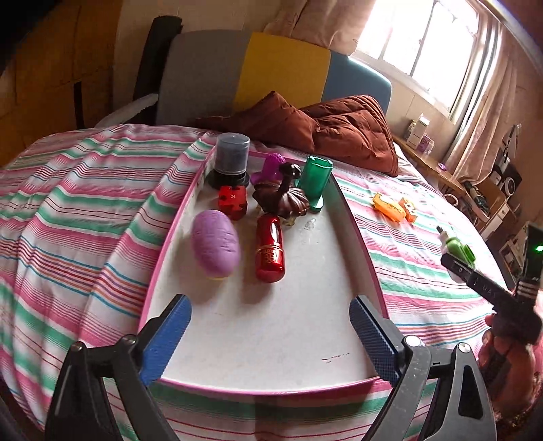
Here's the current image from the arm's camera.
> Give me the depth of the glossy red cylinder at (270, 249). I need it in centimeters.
~18.3 centimeters.
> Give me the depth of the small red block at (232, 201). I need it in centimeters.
~22.7 centimeters.
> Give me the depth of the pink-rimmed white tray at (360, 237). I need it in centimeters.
~21.6 centimeters.
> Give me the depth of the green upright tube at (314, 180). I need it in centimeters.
~26.7 centimeters.
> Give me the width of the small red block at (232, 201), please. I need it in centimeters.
~3.3 centimeters.
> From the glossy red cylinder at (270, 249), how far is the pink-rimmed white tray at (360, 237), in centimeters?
~10.5 centimeters.
